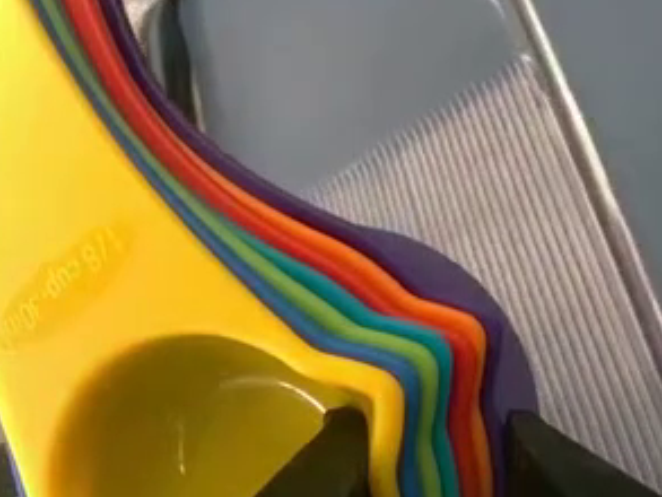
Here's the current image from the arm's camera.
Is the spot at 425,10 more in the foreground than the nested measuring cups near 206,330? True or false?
false
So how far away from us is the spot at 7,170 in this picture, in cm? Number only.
11.6
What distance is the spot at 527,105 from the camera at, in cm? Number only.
24.3
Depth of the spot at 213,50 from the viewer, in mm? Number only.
365
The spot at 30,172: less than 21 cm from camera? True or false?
true
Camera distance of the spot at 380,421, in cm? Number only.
8.6
